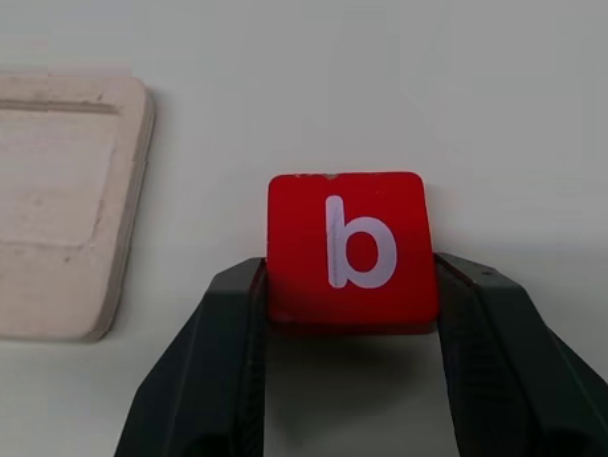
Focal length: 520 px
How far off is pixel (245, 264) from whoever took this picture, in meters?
0.094 meters
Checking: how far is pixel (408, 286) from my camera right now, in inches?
3.6 inches
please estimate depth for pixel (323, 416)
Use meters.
0.099 meters
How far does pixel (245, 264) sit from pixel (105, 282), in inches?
1.2 inches
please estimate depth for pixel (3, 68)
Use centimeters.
11.9 centimeters
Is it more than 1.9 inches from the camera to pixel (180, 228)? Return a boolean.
True
